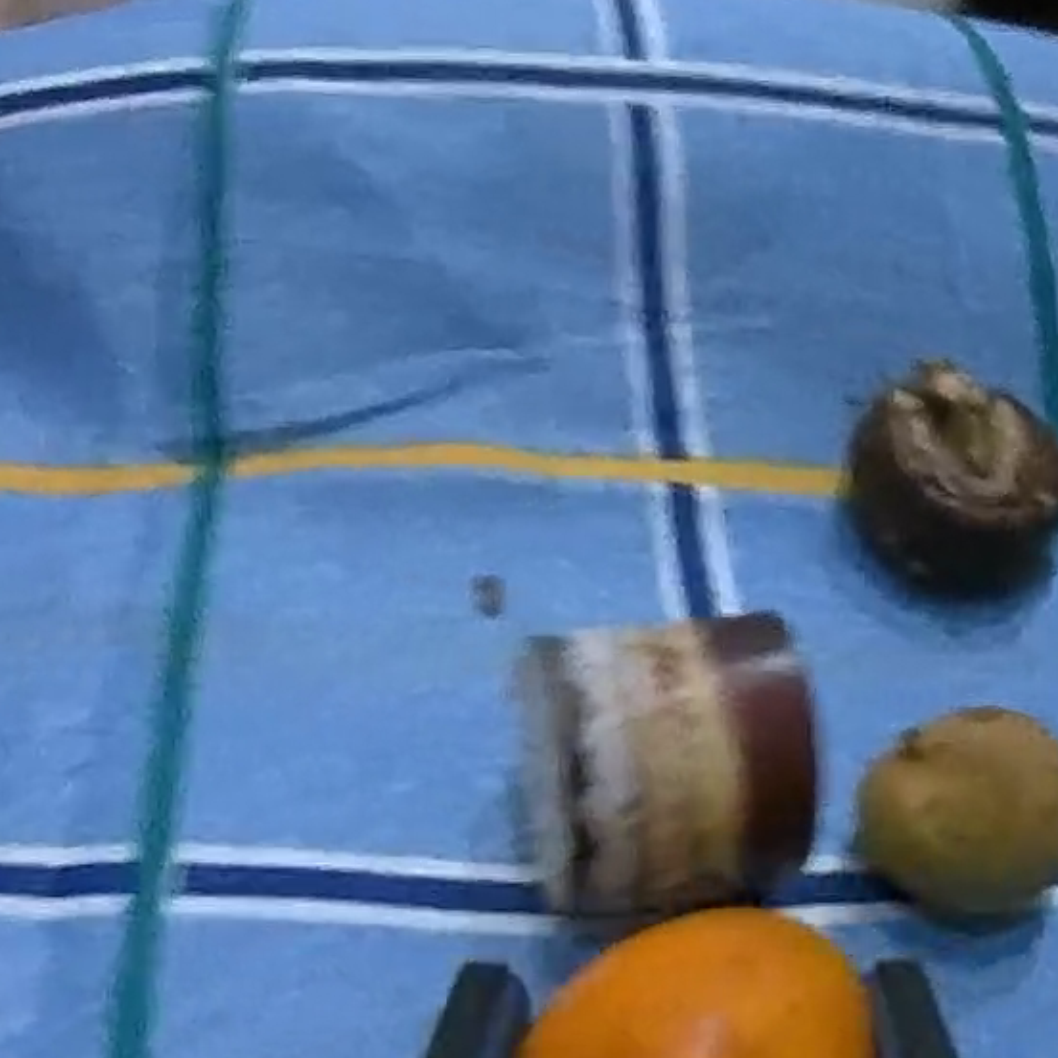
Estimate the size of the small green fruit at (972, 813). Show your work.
Physical size ≈ 2.8 cm
Edge pixels: (898, 889), (1052, 734)
Size in the image = √((1052 - 898)² + (889 - 734)²) = 218 px
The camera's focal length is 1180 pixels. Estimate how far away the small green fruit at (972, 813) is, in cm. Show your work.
Depth = focal length · physical size / size in the image = 1180 · 2.8 / 218 = 15.2 cm
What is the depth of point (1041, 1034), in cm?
14.0
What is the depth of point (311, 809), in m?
0.146
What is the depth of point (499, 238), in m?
0.194
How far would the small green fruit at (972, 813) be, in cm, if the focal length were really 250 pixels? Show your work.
Depth = focal length · physical size / size in the image = 250 · 2.8 / 218 = 3.2 cm
